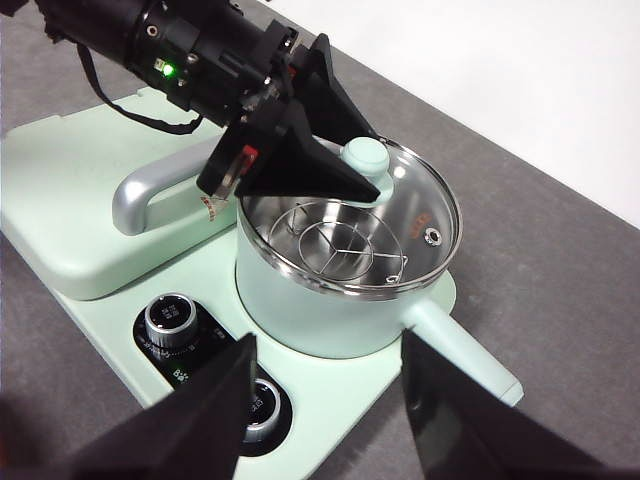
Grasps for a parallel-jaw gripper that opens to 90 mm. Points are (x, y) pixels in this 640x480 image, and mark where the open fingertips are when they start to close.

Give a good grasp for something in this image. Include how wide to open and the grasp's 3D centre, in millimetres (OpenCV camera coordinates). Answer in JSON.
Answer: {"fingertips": [[166, 289], [179, 364]], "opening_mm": 61, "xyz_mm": [-109, 61, 317]}

